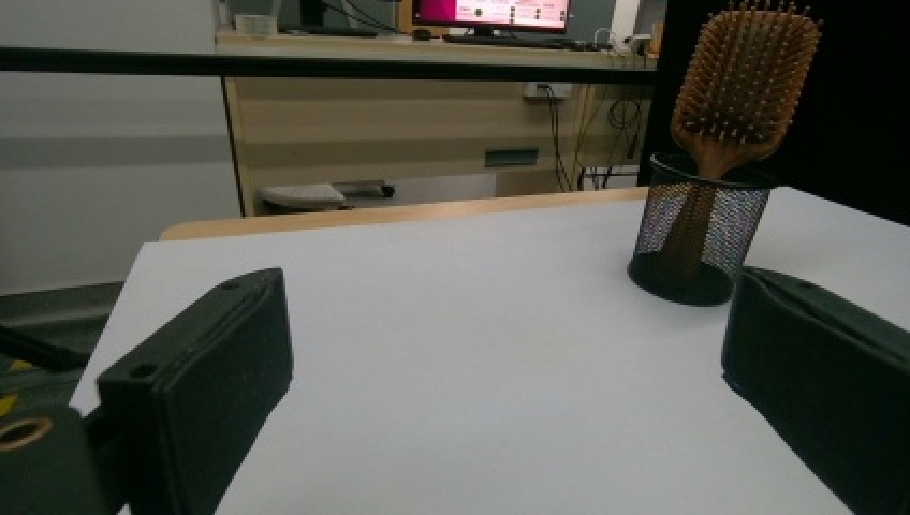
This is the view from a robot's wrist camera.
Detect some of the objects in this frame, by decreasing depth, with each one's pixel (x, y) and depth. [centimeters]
- brown wooden hairbrush: [741, 86]; 34.7 cm
- black mesh pen holder: [696, 234]; 33.6 cm

